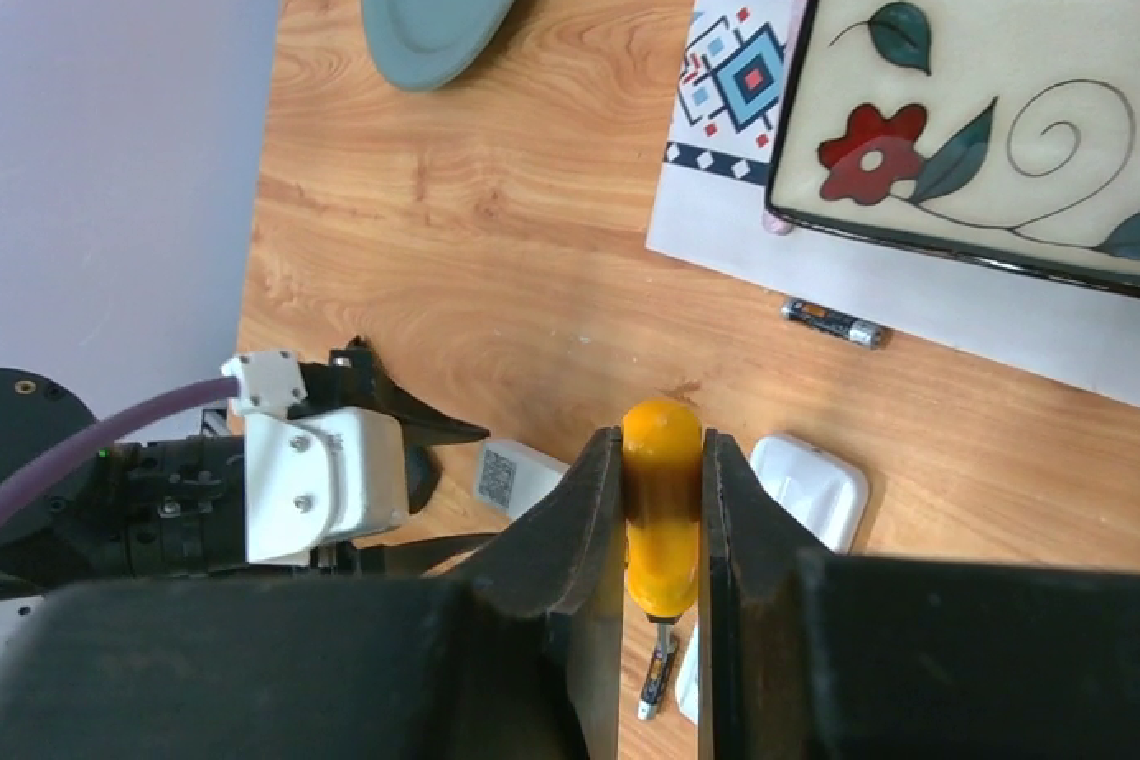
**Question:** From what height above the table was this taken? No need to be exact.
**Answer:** About 10 inches

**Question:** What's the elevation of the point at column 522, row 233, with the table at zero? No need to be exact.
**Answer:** About 0 inches

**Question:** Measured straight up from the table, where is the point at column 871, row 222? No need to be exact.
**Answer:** About 1 inch

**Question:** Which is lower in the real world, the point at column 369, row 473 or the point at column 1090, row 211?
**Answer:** The point at column 1090, row 211

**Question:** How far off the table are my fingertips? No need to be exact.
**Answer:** About 6 inches

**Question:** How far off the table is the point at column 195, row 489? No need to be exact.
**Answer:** About 7 inches

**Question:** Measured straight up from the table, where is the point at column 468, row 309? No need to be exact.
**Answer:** About 0 inches

